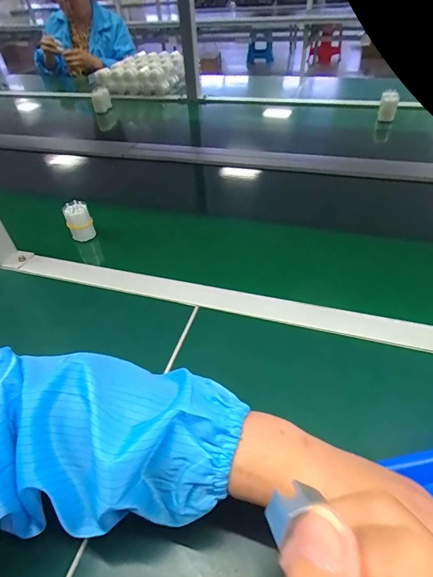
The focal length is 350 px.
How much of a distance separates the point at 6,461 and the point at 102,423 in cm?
6.3

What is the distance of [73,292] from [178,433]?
0.389 meters

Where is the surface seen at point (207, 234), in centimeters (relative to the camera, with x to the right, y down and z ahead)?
(-2.2, -13.6, 87.5)

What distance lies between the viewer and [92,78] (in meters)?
1.312

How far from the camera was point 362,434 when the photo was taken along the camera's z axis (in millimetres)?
423

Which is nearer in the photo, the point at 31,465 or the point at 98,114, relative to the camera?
the point at 31,465

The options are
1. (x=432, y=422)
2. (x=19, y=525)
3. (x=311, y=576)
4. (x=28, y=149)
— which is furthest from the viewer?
(x=28, y=149)

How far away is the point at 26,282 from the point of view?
0.577m

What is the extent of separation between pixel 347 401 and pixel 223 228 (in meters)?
0.567

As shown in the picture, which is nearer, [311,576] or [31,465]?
[311,576]

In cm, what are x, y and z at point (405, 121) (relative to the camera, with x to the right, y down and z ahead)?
(53.5, -47.4, 98.4)

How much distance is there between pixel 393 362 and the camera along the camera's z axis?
16.32 inches

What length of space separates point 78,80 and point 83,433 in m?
2.062

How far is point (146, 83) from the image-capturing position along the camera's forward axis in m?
1.219

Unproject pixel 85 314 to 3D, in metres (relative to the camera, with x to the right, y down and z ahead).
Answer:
(-0.225, 0.045, 0.597)

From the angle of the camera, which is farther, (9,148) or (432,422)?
(9,148)

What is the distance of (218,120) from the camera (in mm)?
1374

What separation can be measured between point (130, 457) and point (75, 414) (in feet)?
0.189

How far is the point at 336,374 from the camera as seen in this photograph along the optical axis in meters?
0.425

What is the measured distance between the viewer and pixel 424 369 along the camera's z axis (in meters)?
0.409

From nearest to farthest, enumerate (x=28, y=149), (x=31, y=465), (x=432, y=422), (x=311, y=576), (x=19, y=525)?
(x=311, y=576) → (x=31, y=465) → (x=19, y=525) → (x=432, y=422) → (x=28, y=149)

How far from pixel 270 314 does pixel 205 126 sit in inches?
43.01

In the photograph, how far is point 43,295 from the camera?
58.2 centimetres
